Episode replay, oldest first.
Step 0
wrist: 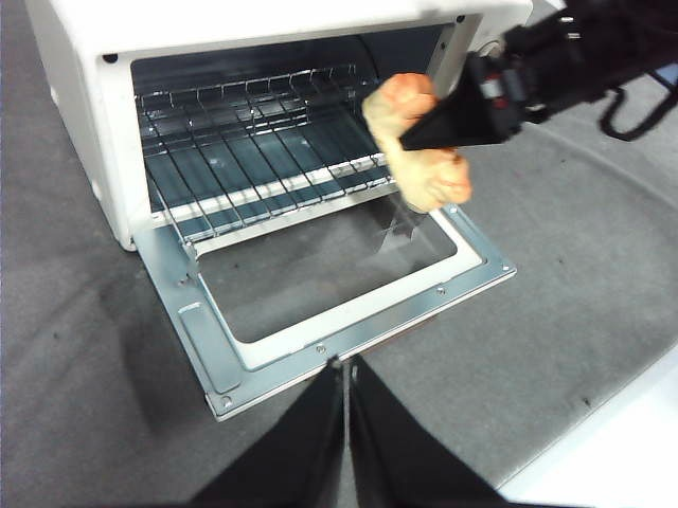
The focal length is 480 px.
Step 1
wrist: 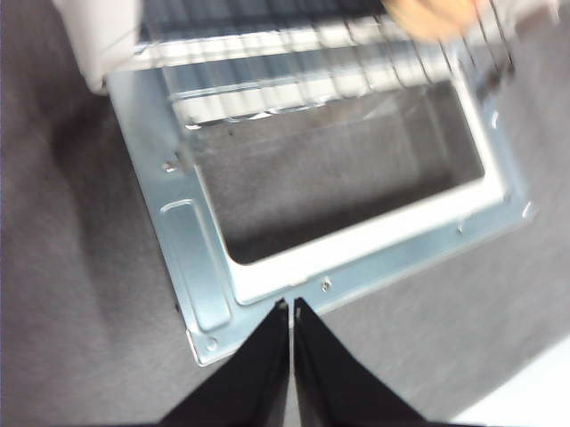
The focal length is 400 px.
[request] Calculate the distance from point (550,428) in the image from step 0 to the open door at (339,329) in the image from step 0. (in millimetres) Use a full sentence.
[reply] The actual distance between point (550,428) in the image from step 0 and the open door at (339,329) in the image from step 0 is close to 200 millimetres.
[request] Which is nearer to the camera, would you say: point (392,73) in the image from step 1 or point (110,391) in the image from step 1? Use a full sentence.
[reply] Between point (110,391) in the image from step 1 and point (392,73) in the image from step 1, the nearer to the camera turns out to be point (110,391) in the image from step 1.
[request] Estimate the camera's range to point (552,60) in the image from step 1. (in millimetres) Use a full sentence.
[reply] The distance between the lens and point (552,60) in the image from step 1 is 456 millimetres.
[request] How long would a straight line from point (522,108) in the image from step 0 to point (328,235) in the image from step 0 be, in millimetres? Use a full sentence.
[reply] The distance separating point (522,108) in the image from step 0 and point (328,235) in the image from step 0 is roughly 226 millimetres.
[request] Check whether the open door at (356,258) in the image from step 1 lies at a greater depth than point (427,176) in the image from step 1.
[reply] No
